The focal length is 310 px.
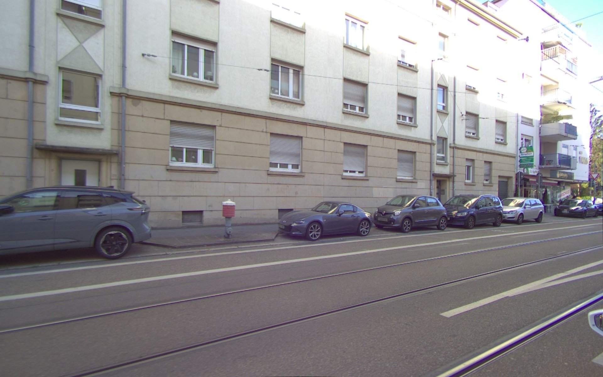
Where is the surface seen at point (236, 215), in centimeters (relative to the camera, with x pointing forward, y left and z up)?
(1286, 280, -98)

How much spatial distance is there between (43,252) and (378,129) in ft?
49.4

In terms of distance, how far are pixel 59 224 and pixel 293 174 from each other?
915cm

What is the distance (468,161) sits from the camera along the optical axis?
74.9 feet

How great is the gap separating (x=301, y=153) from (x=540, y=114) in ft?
99.5

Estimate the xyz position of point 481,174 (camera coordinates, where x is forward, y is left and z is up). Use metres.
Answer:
(23.41, -13.43, 1.19)

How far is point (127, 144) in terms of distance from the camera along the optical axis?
1072 cm

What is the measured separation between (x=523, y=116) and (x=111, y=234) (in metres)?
32.1

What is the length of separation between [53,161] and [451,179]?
21.3m

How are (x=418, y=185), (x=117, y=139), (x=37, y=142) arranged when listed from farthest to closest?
(x=418, y=185)
(x=117, y=139)
(x=37, y=142)

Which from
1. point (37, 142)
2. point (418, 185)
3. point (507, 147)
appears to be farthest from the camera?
point (507, 147)

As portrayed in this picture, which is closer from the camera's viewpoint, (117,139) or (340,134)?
(117,139)

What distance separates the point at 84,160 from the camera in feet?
34.2

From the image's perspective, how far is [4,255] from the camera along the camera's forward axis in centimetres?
698

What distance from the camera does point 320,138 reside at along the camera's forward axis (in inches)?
599

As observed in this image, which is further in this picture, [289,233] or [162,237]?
[289,233]

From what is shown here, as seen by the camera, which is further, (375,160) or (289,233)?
(375,160)

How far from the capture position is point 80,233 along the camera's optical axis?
6.86 m

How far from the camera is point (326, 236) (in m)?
10.8

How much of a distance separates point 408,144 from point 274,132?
902 centimetres

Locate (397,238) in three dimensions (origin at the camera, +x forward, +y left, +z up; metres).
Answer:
(10.17, -3.07, -1.52)

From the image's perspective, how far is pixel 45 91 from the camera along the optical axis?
9.52 meters

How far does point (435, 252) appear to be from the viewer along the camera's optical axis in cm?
772
